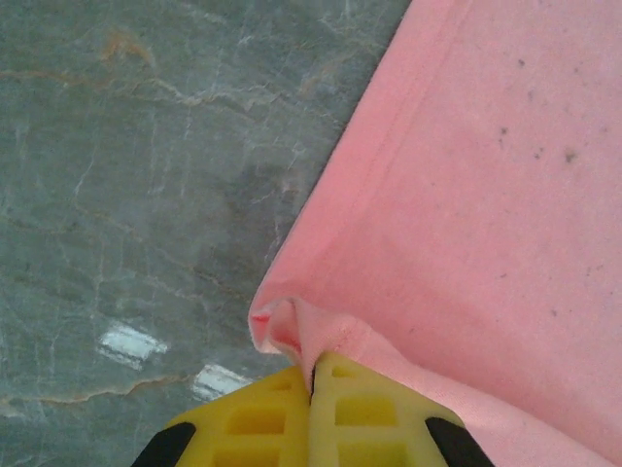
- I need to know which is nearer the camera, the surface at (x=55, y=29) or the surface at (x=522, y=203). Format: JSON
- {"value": "surface at (x=55, y=29)"}
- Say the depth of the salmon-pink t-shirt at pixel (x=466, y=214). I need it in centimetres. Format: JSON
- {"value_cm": 16.6}
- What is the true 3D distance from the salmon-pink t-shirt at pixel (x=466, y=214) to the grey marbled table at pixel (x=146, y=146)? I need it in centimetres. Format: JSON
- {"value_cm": 13.6}
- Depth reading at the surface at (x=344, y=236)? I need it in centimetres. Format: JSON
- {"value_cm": 16.0}
